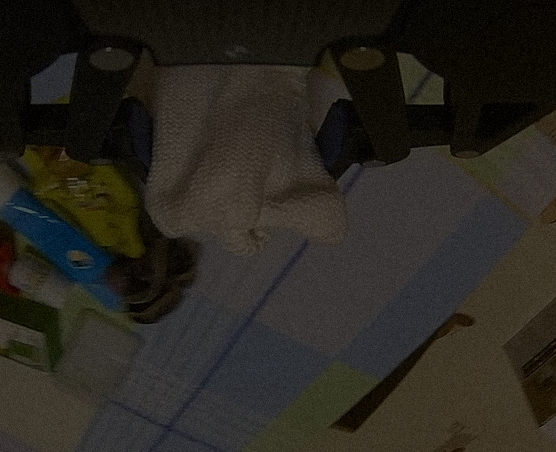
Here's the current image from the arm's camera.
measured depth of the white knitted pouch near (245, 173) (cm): 12.4
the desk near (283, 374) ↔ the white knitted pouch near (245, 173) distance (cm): 24.9
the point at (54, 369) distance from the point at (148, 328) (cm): 10.1
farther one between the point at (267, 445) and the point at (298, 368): point at (267, 445)
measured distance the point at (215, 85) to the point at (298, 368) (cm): 25.7
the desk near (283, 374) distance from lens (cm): 33.3
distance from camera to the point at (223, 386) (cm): 34.5
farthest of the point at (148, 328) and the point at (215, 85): point at (148, 328)
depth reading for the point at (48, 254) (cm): 28.0
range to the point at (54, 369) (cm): 32.1
